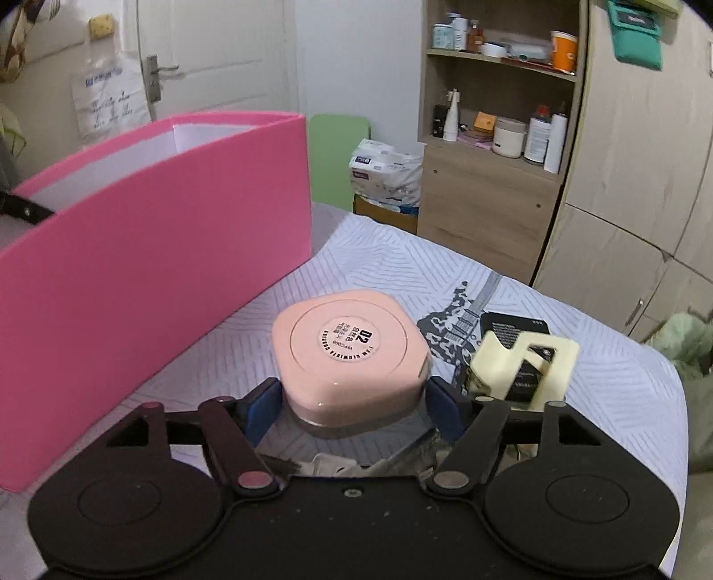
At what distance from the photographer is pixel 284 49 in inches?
49.83

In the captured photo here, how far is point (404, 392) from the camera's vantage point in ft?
0.431

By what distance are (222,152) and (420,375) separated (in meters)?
0.149

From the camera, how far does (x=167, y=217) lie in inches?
5.67

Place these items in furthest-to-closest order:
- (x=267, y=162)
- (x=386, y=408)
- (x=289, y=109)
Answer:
(x=289, y=109)
(x=267, y=162)
(x=386, y=408)

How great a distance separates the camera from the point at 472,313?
0.709ft

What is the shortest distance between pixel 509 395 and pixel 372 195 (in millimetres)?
1344

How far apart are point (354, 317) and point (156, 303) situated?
10.9 cm

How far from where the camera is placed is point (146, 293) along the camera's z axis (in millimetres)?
152

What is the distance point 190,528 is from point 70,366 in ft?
0.469

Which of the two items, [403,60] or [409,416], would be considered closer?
[409,416]

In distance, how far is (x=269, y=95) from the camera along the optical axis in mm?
1364

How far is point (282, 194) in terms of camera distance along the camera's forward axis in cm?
20.5

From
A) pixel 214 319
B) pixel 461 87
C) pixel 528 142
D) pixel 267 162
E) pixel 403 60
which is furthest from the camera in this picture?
pixel 403 60

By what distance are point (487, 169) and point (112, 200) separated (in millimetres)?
1019

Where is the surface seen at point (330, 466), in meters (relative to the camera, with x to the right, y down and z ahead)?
(-0.009, 0.068, 0.137)

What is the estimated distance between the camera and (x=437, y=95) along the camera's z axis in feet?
3.083

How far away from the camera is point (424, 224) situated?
45.87 inches

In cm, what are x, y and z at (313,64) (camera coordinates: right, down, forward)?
(-20.0, -126.1, 134.2)

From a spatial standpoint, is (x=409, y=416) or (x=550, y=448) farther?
(x=409, y=416)

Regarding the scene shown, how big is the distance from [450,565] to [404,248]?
24.8 centimetres

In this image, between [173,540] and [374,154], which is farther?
[374,154]

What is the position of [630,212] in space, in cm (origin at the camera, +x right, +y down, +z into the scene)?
(76.2, -27.4, 64.0)
